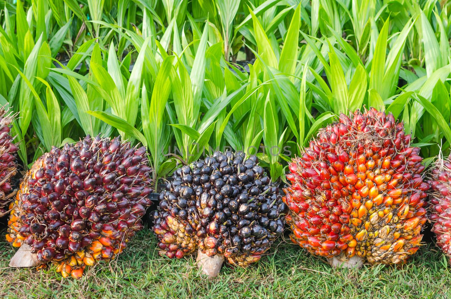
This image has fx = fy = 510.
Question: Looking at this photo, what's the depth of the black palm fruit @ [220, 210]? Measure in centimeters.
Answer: Approx. 116.5 cm.

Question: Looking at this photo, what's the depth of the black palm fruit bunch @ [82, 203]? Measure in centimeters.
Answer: Approx. 113.8 cm.

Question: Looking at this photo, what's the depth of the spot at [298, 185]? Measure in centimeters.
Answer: Approx. 120.5 cm.

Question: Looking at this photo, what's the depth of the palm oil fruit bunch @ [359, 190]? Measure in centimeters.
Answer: Approx. 115.9 cm.

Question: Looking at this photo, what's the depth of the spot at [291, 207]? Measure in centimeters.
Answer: Approx. 122.1 cm.

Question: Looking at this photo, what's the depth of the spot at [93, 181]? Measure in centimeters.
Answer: Approx. 114.1 cm.

